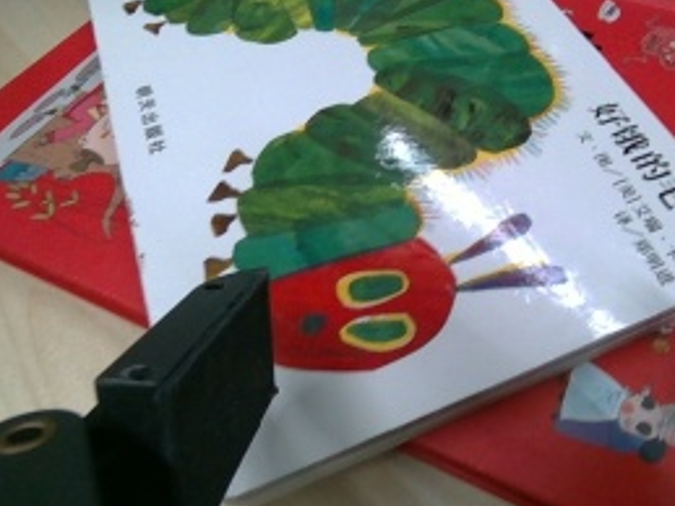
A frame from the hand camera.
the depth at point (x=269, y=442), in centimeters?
9.6
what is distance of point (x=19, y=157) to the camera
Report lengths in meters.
0.173
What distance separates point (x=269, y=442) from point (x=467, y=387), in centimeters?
3.8
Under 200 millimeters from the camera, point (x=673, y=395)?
yes
